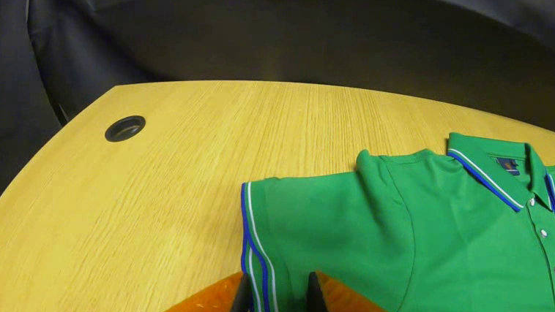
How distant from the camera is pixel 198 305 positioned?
0.083 meters

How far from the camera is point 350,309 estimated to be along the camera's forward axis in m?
0.080

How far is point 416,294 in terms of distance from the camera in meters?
0.104

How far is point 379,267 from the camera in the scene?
12.2 cm

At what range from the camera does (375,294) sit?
0.109m

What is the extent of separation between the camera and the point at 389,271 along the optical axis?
0.118 meters

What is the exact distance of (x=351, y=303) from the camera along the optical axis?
0.280ft

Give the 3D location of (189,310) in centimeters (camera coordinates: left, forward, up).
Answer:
(4.1, 7.8, -7.8)

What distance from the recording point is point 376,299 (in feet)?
0.349

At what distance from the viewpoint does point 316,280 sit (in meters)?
0.112
